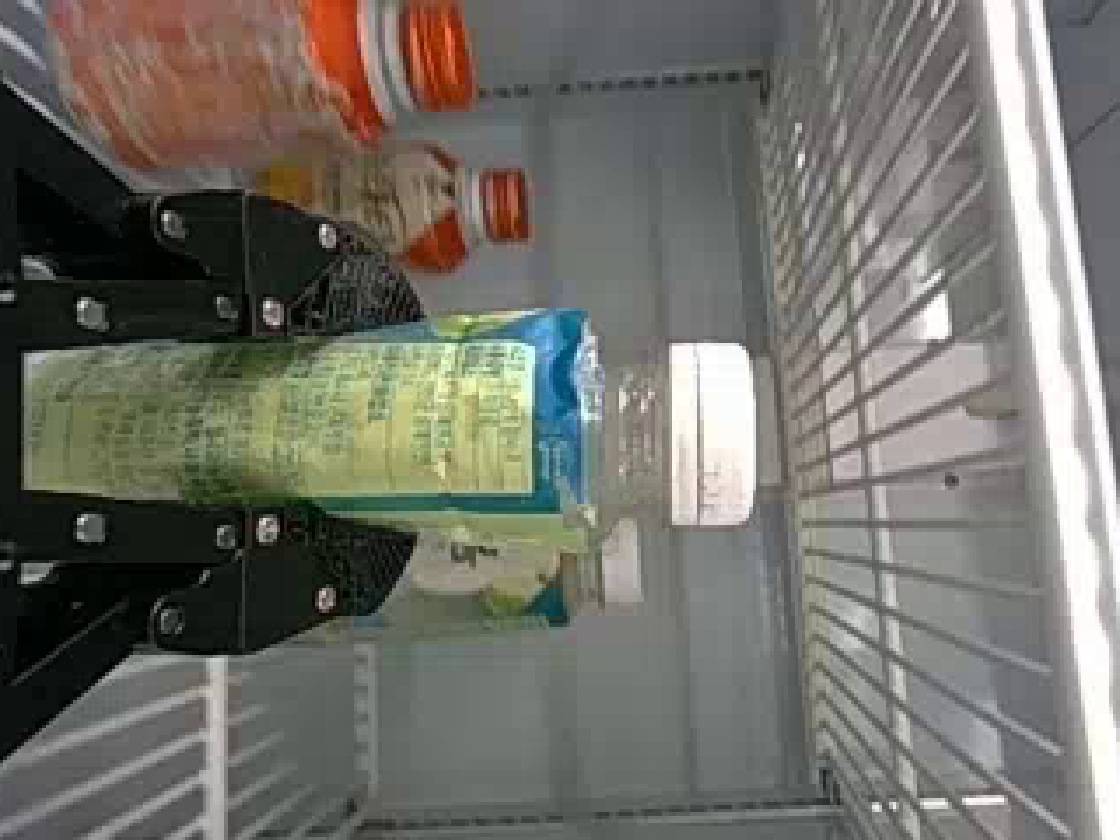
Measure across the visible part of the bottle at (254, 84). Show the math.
Real size ≈ 13.1 cm
Edges: (61, 84), (474, 84)
Size in pixels = 474 − 61 = 413 px
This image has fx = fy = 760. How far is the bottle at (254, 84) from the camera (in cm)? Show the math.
Depth = focal length × real size ÷ size in pixels = 760 × 13.1 ÷ 413 = 24.1 cm
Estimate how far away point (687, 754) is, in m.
0.489
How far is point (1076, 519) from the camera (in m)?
0.151
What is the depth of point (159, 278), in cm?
12.5
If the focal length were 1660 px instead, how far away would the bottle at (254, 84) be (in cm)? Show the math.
Depth = focal length × real size ÷ size in pixels = 1660 × 13.1 ÷ 413 = 52.7 cm
